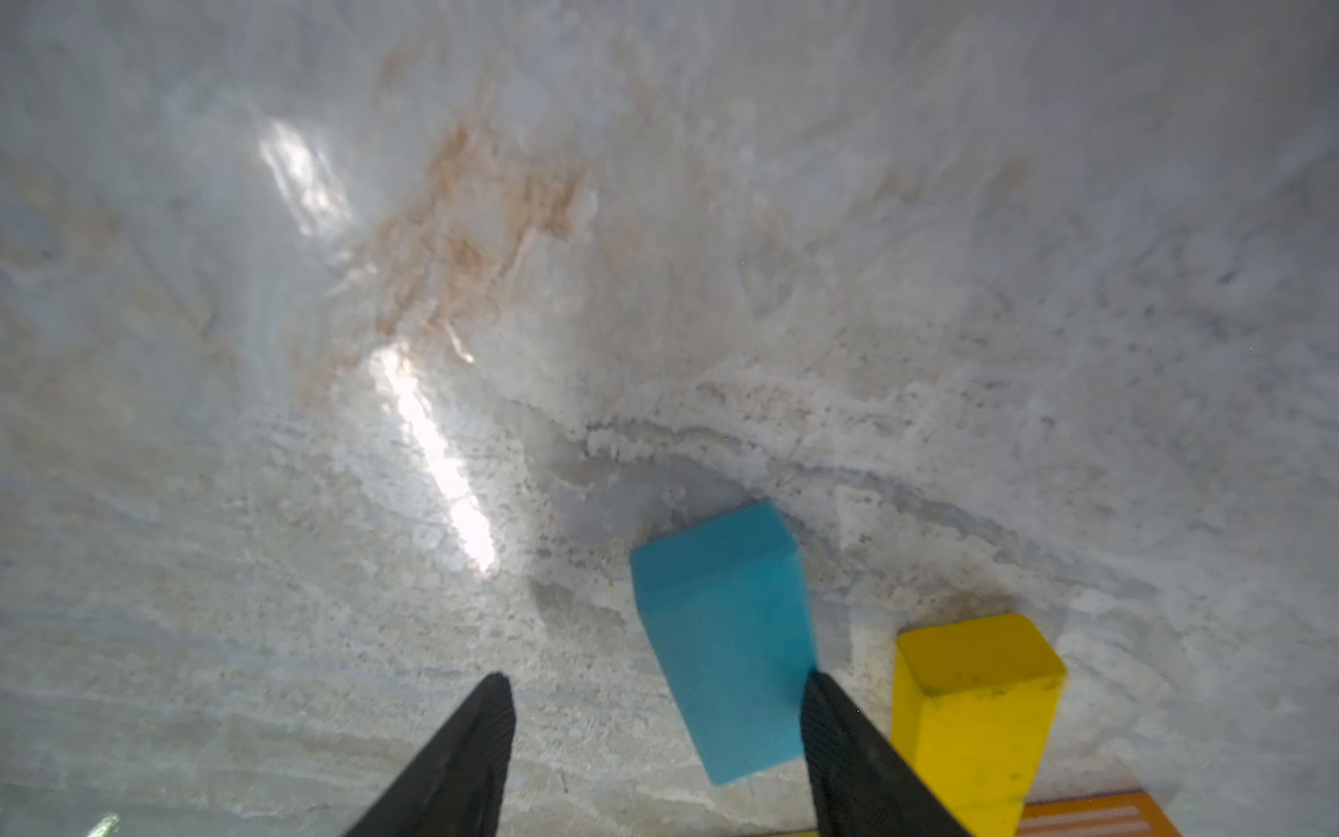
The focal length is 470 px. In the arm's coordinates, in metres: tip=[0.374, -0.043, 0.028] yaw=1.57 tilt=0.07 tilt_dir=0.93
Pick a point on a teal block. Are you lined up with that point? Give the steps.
Teal block: pixel (725, 637)
Where the gripper would land: (661, 689)
Gap right in the image ≈ 0.012 m
Gap up in the image ≈ 0.019 m
Image right, in the arm's axes = (cos(yaw), sin(yaw)) = (cos(1.57), sin(1.57)) = (0.001, 1.000)
Image up, in the arm's axes = (-sin(yaw), cos(yaw)) = (-1.000, 0.001)
Move = gap right × image right + gap up × image up = 0.012 × (0.001, 1.000) + 0.019 × (-1.000, 0.001) = (-0.019, 0.012) m
New position = tip + move = (0.374, -0.043) + (-0.019, 0.012) = (0.355, -0.031) m
Length of the move = √((-0.019)² + 0.012²) = 0.022 m
Lined up (within 0.02 m)? 0.022 ≥ 0.02, so no
